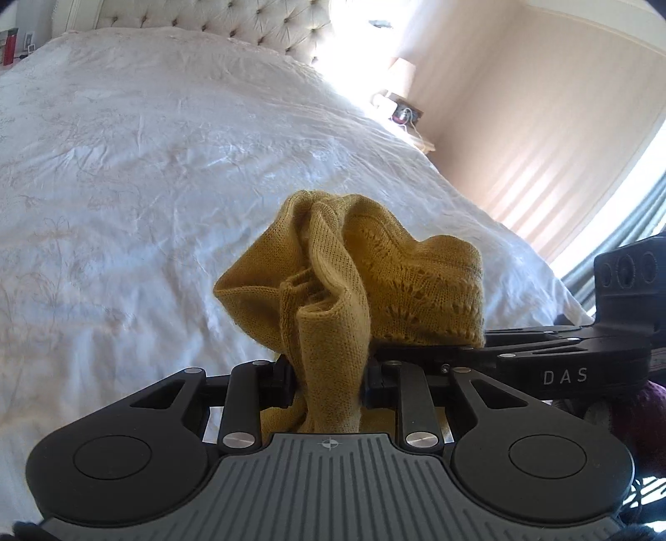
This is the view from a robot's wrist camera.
1. What's the spatial distance between the surface at <112, 99> and the surface at <193, 273> (inches)?
About 24.7 in.
2. How far is the surface at <112, 99> from where the picture was taken (inches)?
It's about 21.8 in away.
3. Give the 3D distance separating the surface at <265, 378> and the surface at <328, 380>. Answer in inches.
I'd say 0.8 in.
